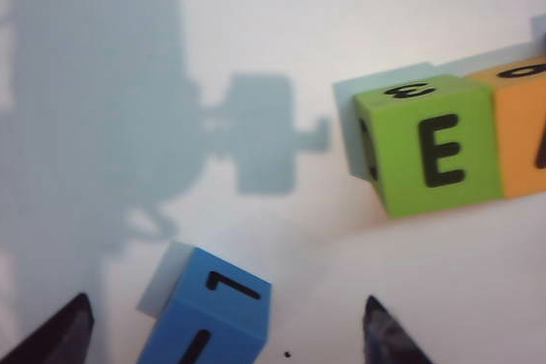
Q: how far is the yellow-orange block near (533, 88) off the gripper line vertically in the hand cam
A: 10mm up
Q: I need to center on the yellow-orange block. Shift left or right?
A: right
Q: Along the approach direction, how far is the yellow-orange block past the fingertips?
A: 98mm
